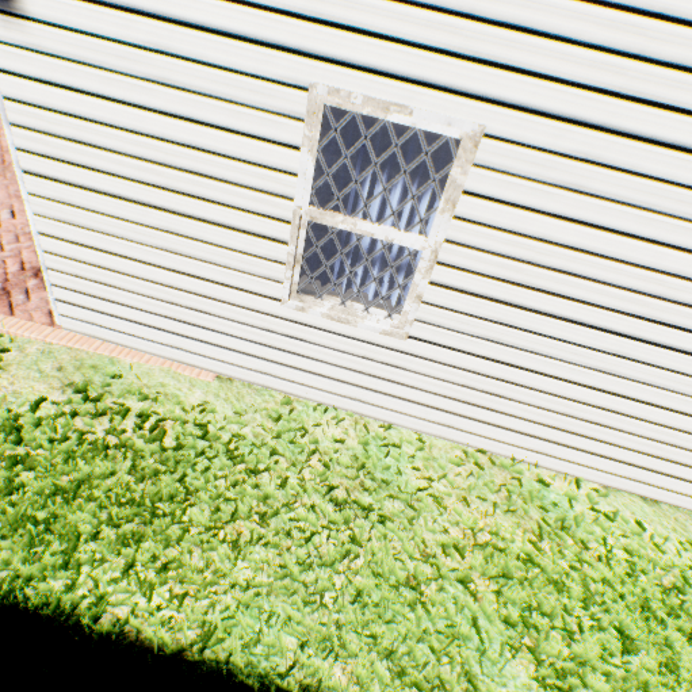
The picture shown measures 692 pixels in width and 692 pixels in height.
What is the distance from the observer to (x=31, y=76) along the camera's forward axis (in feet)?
8.96

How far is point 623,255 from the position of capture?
273 centimetres

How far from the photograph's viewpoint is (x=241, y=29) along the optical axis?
236cm

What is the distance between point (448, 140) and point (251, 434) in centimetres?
266

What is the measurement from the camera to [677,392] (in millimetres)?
3250

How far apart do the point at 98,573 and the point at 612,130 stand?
12.4 ft

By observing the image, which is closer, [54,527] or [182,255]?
[54,527]

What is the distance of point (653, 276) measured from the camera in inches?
109

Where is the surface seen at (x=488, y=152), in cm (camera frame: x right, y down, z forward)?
(83, -113, 251)

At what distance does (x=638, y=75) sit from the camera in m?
2.18

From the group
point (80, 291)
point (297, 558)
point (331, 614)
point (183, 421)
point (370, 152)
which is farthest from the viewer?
point (80, 291)

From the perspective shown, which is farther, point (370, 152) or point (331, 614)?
point (370, 152)

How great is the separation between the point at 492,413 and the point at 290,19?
3.14m

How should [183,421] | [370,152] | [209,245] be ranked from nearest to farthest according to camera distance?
[370,152]
[209,245]
[183,421]

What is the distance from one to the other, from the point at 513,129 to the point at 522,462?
2.85 metres

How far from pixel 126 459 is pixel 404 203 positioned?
2741mm

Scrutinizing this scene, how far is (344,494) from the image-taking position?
3.36 metres

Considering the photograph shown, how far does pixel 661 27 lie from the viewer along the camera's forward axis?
205 centimetres

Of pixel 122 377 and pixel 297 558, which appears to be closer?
pixel 297 558

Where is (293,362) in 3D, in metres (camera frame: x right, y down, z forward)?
(-0.46, 0.14, 3.80)

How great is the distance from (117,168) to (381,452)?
2998 millimetres

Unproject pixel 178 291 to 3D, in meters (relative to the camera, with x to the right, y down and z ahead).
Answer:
(-1.40, -0.46, 3.57)

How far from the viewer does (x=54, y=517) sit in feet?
8.73
